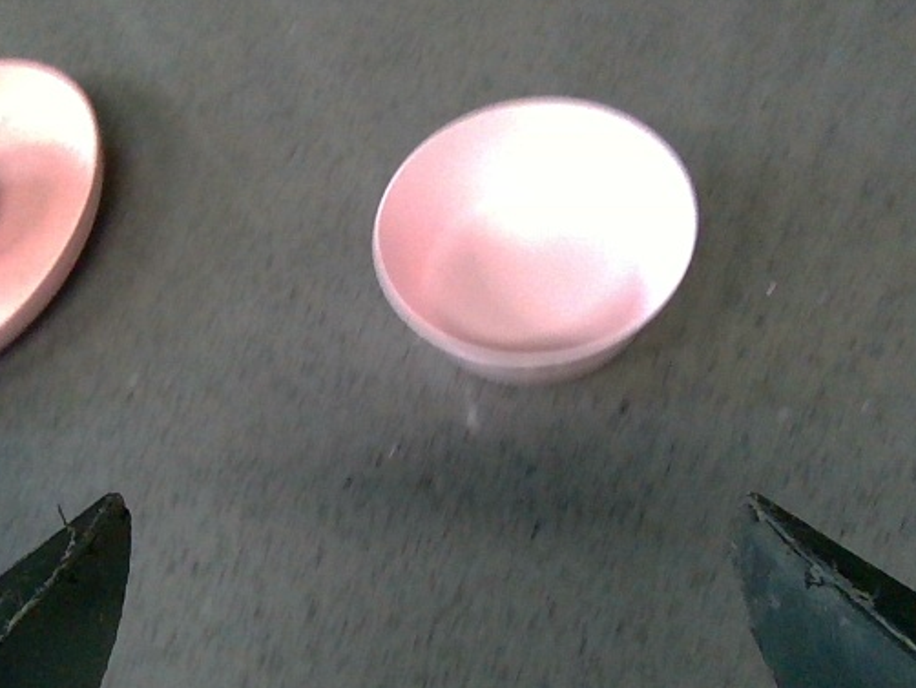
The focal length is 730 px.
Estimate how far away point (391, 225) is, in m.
0.296
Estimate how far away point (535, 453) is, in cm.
27.5
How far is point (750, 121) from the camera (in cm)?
32.3
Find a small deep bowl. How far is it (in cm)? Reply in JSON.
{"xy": [539, 225], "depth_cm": 31.7}
